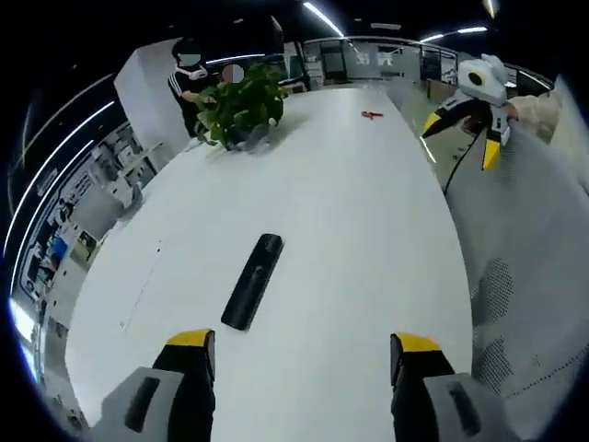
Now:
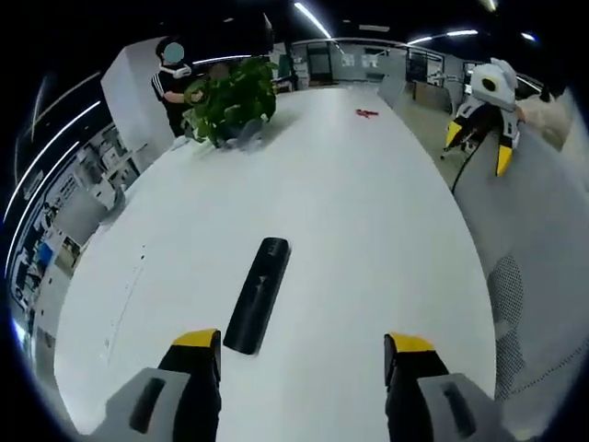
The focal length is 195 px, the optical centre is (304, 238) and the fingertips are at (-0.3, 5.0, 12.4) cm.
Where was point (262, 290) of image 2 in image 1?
[256, 278]
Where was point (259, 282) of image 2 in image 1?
[254, 270]
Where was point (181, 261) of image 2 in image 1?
[192, 254]
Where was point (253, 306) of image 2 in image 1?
[248, 290]
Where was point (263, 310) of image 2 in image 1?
[256, 295]
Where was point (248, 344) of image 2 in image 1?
[242, 322]
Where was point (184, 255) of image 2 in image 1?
[195, 249]
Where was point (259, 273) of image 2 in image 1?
[255, 264]
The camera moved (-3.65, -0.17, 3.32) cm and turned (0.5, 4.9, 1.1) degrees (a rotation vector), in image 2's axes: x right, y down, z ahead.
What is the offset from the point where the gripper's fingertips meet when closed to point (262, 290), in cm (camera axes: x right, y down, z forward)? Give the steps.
Same point in image 1: (256, 278)
Lens distortion: small
Corrected for the turn = (256, 278) rotated by (-0.5, -4.9, -1.1) degrees = (239, 282)
Parallax in x = 239 - 262 = -23 px
Pixels from centre = 239 - 304 = -65 px
Depth = (focal length * move right - pixels from centre * move ahead) / parallax = (195 * (-3.65) - (-65) * 3.32) / (-23) = (-711.75 - (-215.8)) / (-23) = -495.95 / (-23) = 21.6 cm
Right of the camera ≈ -4.9 cm
Down from the camera ≈ 6.0 cm
Offset = (right, down, depth) - fingertips = (-4.9, 6.0, 21.6) - (-0.3, 5.0, 12.4) = (-4.6, 1.0, 9.2) cm
Is that point where the fingertips would close? no
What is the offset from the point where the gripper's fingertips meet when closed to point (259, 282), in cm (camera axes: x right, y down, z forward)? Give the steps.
Same point in image 1: (254, 270)
Lens distortion: small
Corrected for the turn = (254, 270) rotated by (-0.5, -4.9, -1.1) degrees = (236, 274)
Parallax in x = 236 - 259 = -23 px
Pixels from centre = 236 - 304 = -68 px
Depth = (focal length * move right - pixels from centre * move ahead) / parallax = (195 * (-3.65) - (-68) * 3.32) / (-23) = (-711.75 - (-225.76)) / (-23) = -485.99 / (-23) = 21.1 cm
Right of the camera ≈ -5.1 cm
Down from the camera ≈ 4.9 cm
Offset = (right, down, depth) - fingertips = (-5.1, 4.9, 21.1) - (-0.3, 5.0, 12.4) = (-4.8, -0.1, 8.7) cm
Is that point where the fingertips would close? no
